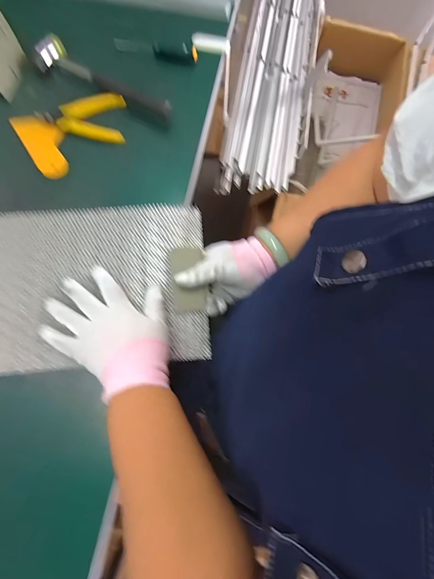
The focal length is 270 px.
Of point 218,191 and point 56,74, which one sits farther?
point 218,191

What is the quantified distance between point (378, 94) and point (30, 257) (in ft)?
3.41

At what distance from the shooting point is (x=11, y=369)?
318mm

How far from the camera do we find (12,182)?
509 millimetres

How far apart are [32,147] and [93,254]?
185 millimetres

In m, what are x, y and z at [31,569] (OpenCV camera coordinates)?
(-0.262, 0.395, 0.387)

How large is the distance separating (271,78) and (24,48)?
525 mm

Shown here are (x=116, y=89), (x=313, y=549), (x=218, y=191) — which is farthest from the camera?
(x=218, y=191)

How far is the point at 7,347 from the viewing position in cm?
32.7

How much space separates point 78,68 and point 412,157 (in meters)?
0.48

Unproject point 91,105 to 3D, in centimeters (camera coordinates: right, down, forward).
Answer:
(-18.8, -27.5, 41.0)

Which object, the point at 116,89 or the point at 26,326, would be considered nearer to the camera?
the point at 26,326

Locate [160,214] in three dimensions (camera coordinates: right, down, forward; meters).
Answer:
(-0.077, -0.101, 0.371)

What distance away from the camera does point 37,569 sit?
0.39 meters

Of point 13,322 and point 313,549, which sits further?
point 13,322

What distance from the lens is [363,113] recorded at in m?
0.83

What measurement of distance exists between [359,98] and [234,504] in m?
1.07

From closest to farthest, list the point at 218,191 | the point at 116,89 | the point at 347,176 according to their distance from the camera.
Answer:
the point at 347,176
the point at 116,89
the point at 218,191

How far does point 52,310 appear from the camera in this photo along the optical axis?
1.055 ft

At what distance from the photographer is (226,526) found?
21.5 cm

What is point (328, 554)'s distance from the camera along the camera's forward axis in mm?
143

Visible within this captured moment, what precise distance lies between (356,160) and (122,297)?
1.024 feet

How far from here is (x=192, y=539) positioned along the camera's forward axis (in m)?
0.20
